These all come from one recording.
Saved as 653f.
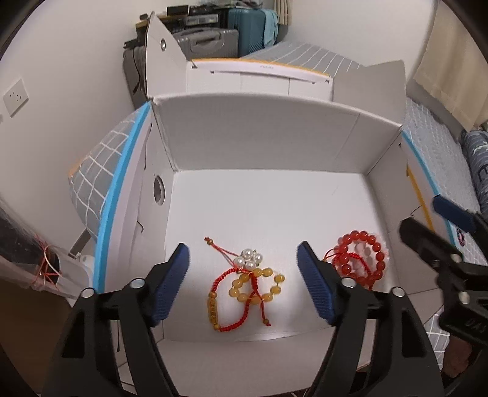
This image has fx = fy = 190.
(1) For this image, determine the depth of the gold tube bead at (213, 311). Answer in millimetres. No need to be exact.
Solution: 173
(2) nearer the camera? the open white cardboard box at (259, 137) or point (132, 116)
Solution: open white cardboard box at (259, 137)
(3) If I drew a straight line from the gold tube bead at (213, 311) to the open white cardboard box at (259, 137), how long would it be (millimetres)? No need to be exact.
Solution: 204
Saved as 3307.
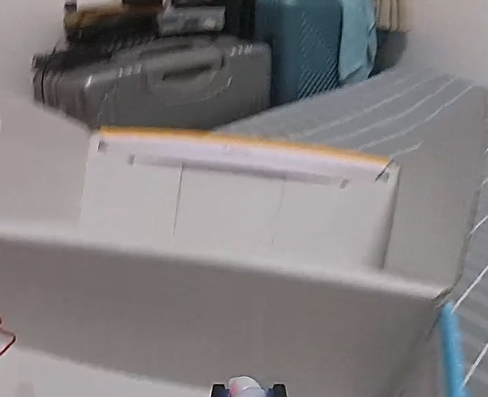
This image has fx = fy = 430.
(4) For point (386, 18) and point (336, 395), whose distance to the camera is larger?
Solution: point (386, 18)
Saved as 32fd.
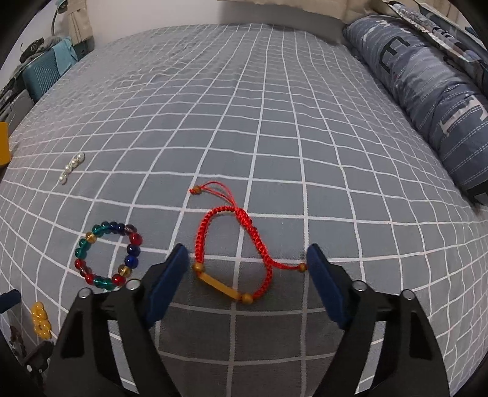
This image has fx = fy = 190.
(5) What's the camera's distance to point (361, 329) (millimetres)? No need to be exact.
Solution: 44
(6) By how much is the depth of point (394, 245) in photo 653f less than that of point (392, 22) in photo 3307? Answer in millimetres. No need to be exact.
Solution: 847
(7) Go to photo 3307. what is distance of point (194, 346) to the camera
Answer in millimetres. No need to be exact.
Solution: 258
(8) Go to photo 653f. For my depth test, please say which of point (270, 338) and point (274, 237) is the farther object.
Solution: point (274, 237)
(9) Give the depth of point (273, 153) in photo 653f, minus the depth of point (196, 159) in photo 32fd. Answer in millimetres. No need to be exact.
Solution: 61
